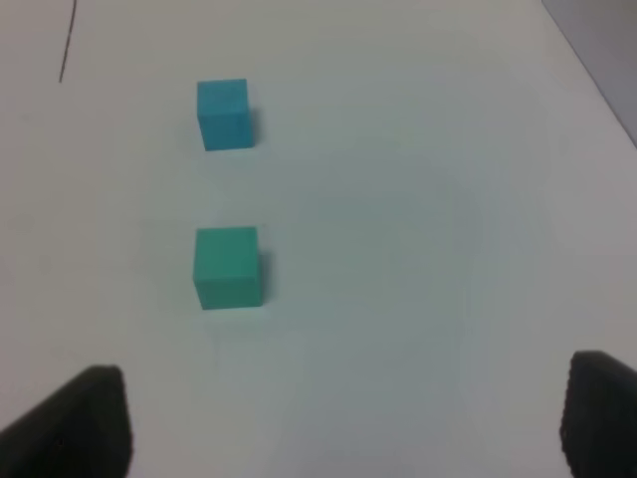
If the photo is revealed on screen with a downward wipe, which of the teal-green cube at x=227, y=267 or the blue cube at x=224, y=114 shows up first? the blue cube
Should someone push the blue cube at x=224, y=114 rightward, as the camera sees it, to bring it within the gripper's reach? yes
Suppose a haze effect is added that grows stronger toward the bottom of the picture; which of the teal-green cube at x=227, y=267 or the blue cube at x=224, y=114 looks hazier? the teal-green cube
From the camera's view, to which side is the gripper displaced from the blue cube at x=224, y=114, left or right? right
